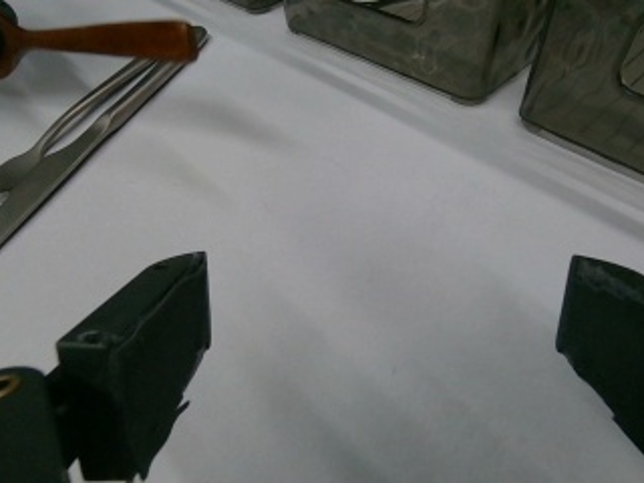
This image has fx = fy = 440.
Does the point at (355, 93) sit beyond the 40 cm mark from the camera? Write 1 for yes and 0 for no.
0
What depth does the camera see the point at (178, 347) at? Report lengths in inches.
2.9 in.
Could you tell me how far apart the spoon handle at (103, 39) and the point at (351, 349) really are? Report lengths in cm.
18.2 cm.
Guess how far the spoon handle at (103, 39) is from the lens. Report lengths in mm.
206 mm.
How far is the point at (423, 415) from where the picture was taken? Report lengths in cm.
12.4 cm.
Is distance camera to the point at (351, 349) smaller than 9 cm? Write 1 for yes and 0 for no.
0
